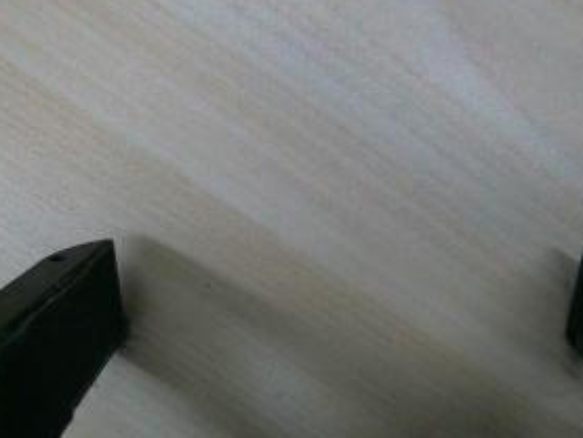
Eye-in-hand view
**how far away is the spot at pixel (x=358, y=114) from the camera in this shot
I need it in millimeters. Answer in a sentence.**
In camera coordinates, the spot at pixel (x=358, y=114) has a depth of 95mm.

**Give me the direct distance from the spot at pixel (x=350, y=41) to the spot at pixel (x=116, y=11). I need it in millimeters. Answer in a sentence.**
The direct distance between the spot at pixel (x=350, y=41) and the spot at pixel (x=116, y=11) works out to 49mm.

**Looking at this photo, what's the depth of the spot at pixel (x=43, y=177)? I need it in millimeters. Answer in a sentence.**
From the lens, the spot at pixel (x=43, y=177) is about 97mm away.

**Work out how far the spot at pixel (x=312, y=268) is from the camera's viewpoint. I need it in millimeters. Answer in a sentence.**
From the viewpoint of this photo, the spot at pixel (x=312, y=268) is 96mm away.

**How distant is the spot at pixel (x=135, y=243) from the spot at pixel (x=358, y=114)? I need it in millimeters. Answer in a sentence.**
A straight line from the spot at pixel (x=358, y=114) to the spot at pixel (x=135, y=243) would be 54mm long.

